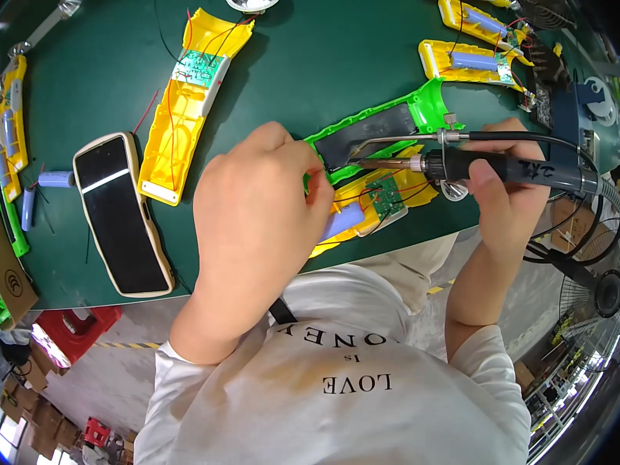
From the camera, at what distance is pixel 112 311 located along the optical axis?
3.218 ft

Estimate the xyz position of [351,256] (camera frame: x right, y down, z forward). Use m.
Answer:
(0.041, 0.024, 0.235)

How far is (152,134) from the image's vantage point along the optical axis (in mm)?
148

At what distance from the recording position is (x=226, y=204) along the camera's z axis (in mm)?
119

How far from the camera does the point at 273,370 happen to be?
0.197 meters

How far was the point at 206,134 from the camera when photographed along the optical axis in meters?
0.168

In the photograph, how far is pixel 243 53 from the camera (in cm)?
14.2

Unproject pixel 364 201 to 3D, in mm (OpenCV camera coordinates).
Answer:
(44, -25, 189)

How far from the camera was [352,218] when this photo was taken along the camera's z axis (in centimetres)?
18.7

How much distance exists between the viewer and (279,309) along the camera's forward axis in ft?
1.065

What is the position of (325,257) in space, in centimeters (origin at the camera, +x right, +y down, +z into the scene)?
(1.5, 2.3, 22.9)

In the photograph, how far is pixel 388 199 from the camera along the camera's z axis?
0.625 ft

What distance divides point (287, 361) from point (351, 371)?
63mm
